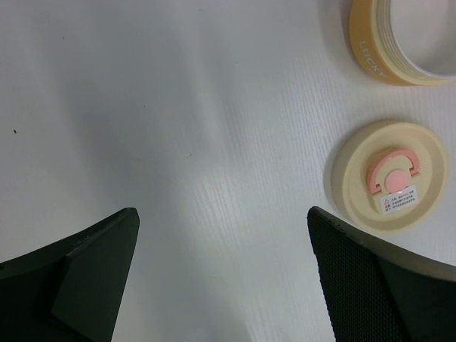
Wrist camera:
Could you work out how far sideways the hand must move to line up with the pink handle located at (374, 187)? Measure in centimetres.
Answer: Should be 15.0cm to the right.
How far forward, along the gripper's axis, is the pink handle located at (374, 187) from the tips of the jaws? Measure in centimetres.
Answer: 9.5cm ahead.
